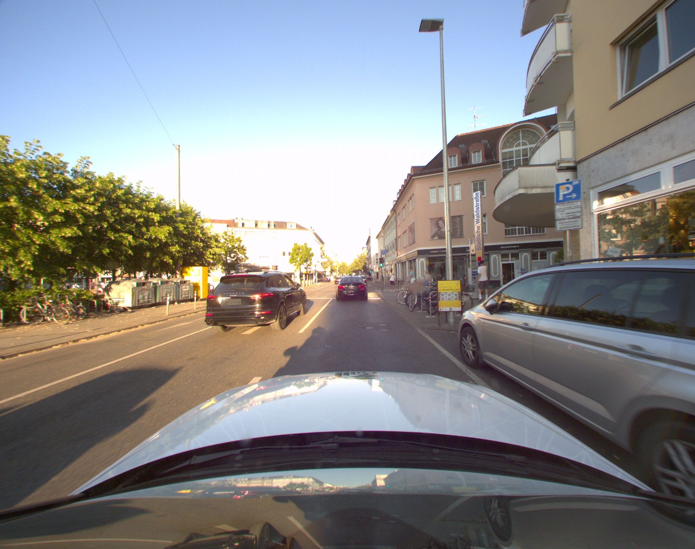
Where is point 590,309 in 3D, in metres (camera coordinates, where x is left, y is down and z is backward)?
(-2.10, 0.32, -2.29)

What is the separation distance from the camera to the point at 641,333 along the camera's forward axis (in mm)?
1794

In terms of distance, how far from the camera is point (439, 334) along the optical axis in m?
6.32

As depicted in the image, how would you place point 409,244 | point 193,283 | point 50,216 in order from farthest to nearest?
1. point 409,244
2. point 193,283
3. point 50,216

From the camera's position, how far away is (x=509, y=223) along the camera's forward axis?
40.7 feet

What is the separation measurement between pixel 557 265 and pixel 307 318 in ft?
25.0

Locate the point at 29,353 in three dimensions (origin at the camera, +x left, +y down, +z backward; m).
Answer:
(7.85, 1.94, -6.32)

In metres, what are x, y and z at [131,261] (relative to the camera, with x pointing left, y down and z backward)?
(12.90, -0.68, -15.18)

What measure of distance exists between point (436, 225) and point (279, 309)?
21.6 meters

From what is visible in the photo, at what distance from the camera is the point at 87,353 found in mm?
5860

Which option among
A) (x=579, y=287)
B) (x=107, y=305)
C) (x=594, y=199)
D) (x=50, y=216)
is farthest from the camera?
(x=107, y=305)

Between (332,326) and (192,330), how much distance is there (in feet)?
14.3

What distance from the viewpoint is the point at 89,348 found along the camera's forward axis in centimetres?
644

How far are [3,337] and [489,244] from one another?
28249 millimetres

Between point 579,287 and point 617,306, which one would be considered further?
point 579,287

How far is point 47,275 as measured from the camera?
10540 millimetres

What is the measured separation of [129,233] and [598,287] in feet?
61.1

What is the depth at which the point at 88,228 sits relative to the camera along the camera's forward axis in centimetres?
1165

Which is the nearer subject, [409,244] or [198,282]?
[198,282]

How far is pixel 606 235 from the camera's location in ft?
22.7

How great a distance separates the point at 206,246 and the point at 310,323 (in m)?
17.6

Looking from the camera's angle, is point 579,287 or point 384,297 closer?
point 579,287

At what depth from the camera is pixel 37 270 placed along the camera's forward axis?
1005cm
